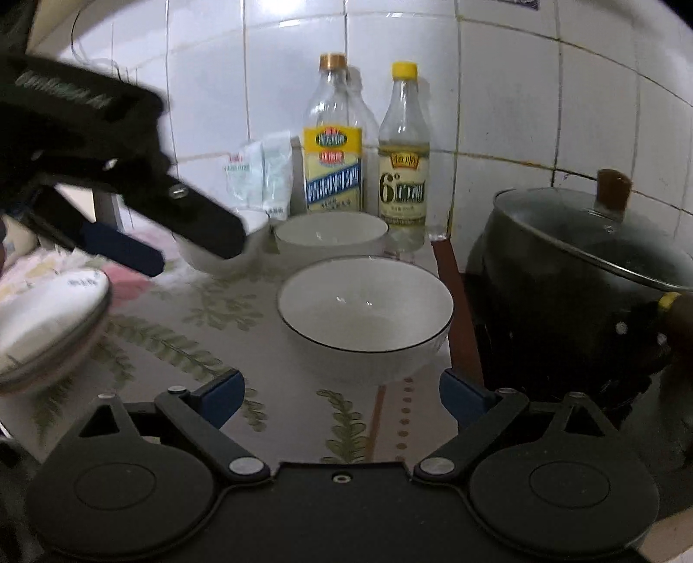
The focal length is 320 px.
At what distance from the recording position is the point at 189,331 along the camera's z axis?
284 mm

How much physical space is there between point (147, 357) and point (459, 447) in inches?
10.97

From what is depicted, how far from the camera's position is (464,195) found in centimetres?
41.8

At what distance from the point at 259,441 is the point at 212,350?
0.106 meters

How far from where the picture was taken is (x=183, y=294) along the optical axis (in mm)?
341

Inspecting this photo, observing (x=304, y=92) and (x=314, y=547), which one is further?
(x=304, y=92)

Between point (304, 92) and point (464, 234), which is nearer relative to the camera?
point (304, 92)

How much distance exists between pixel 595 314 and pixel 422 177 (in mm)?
266

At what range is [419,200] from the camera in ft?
1.254

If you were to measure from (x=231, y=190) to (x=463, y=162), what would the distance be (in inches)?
13.23

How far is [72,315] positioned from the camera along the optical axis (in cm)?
26.6

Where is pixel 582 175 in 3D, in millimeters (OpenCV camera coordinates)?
(353, -179, 346)

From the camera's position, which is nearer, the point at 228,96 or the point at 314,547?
the point at 314,547

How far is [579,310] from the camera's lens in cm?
17.8

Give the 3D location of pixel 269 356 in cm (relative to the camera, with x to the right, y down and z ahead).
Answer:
(-5.9, 4.8, 25.5)

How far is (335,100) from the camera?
347 millimetres

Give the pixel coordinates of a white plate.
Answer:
(47, 320)

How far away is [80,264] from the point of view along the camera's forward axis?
0.442 m

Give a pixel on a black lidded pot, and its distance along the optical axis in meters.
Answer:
[580,276], 0.171 meters
